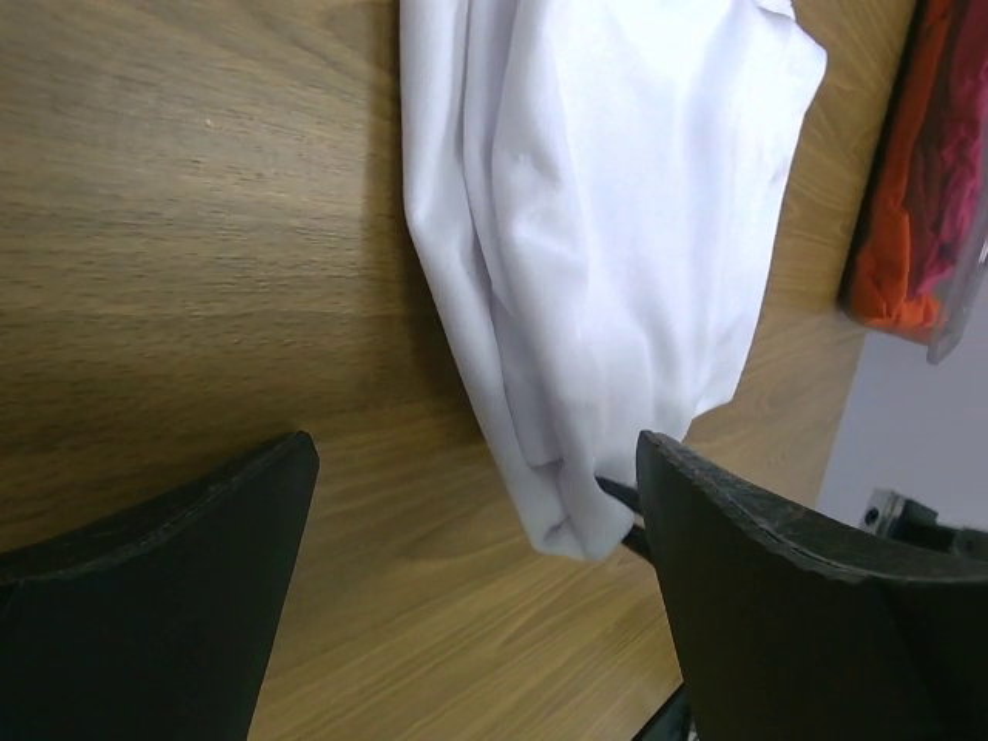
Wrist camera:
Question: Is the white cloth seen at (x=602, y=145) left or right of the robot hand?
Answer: right

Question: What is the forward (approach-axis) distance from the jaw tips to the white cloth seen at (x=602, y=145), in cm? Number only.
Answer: 8.9

